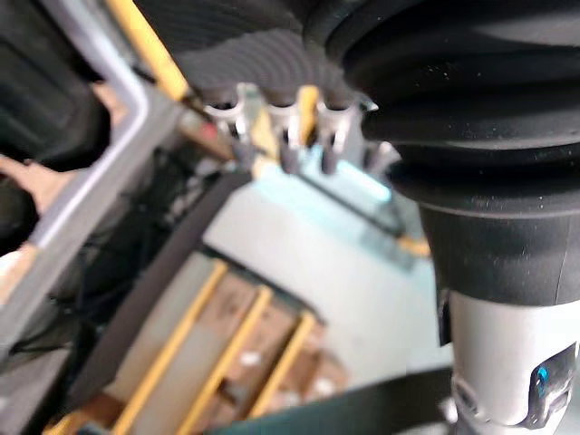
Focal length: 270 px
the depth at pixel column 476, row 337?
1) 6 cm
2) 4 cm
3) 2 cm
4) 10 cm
4) 10 cm
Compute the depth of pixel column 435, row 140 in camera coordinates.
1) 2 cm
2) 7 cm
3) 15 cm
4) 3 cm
2) 7 cm
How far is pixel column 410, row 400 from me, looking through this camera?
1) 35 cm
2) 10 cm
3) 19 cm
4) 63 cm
3) 19 cm
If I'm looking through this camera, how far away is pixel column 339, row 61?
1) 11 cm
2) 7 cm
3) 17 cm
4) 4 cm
2) 7 cm
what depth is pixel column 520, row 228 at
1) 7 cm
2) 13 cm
1) 7 cm
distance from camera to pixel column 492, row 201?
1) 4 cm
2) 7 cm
2) 7 cm
